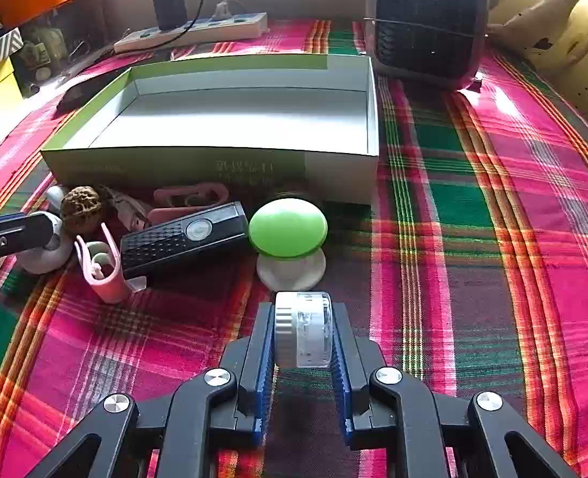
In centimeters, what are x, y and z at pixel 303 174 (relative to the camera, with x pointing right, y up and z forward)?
(0.5, 3.4, 17.2)

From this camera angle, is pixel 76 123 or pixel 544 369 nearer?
pixel 544 369

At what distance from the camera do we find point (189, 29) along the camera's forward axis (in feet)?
1.335

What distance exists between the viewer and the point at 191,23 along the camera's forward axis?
436 millimetres

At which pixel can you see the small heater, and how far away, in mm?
[427, 22], 234 mm

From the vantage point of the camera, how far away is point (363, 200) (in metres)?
0.181

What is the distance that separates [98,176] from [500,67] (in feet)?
1.637

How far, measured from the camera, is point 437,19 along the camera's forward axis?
0.747 ft

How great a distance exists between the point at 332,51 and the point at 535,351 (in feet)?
1.238

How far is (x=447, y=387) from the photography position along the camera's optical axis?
4.64 inches

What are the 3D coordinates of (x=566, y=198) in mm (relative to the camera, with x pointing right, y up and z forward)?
(203, 29, 184)

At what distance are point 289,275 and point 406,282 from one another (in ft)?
0.185

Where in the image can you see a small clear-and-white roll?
(303, 329)

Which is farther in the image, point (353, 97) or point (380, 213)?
point (353, 97)

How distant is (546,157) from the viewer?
21.7 centimetres

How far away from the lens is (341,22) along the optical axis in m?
0.466

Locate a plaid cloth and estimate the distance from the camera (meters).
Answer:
(543, 213), 0.175 meters

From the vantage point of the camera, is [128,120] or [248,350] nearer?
[248,350]

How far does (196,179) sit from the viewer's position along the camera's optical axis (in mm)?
186
